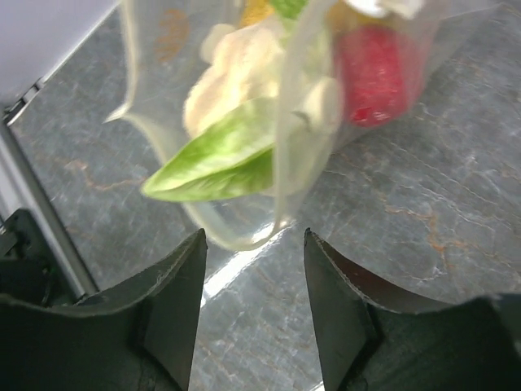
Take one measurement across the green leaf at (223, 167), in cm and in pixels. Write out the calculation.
True span ≈ 3.7 cm
Opposite edges: (200, 135), (244, 194)
Span in the image = √((244 − 200)² + (194 − 135)²) = 74 px
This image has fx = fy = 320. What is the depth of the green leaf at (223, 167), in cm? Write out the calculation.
Distance = focal length × true span ÷ span in the image = 320 × 3.7 ÷ 74 = 16.0 cm
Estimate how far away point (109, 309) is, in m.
0.066
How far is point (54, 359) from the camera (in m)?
0.043
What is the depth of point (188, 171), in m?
0.157
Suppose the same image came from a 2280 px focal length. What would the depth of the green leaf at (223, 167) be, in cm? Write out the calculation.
Distance = focal length × true span ÷ span in the image = 2280 × 3.7 ÷ 74 = 114.0 cm
